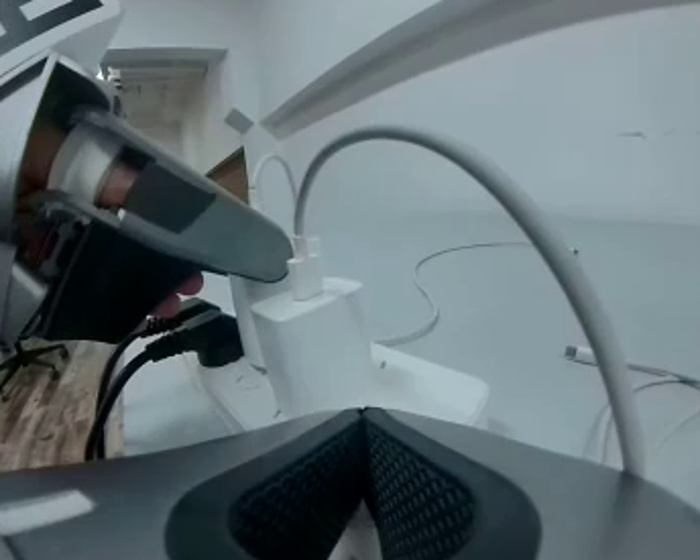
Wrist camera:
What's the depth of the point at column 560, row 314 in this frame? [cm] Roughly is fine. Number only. 24
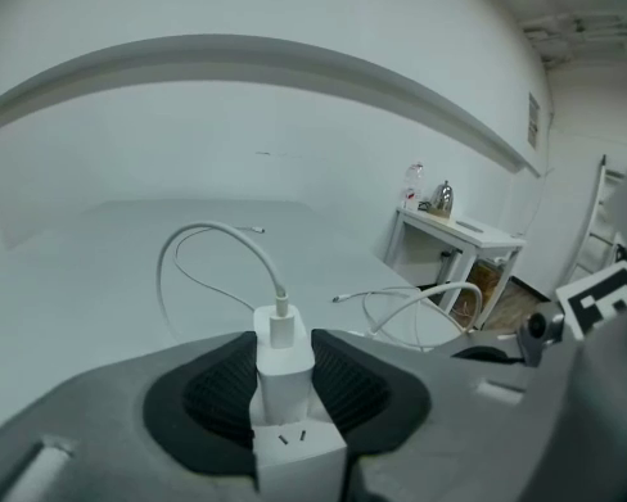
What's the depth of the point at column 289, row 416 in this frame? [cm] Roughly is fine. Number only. 11
